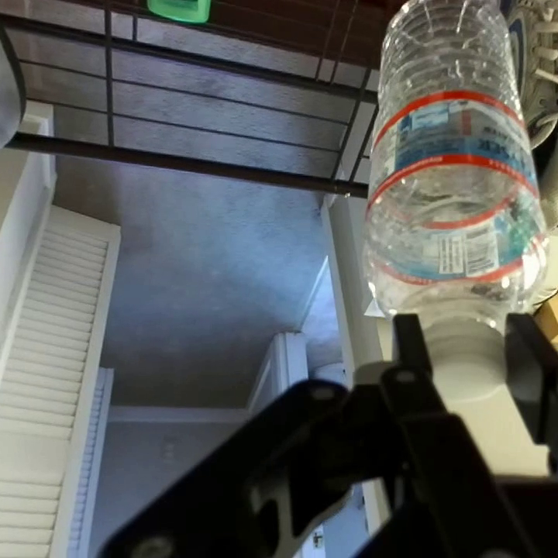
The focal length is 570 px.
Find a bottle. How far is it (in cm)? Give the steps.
Pixel: (457, 182)
Opposite edges: (368, 200), (538, 200)
Size in pixels = 538 - 368 = 170 px
Physical size ~ 5.9 cm
Depth = focal length * physical size / size in pixels = 570 * 5.9 / 170 = 19.8 cm
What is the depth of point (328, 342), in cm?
299.1
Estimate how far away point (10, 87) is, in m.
0.39
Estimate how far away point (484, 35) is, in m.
0.24
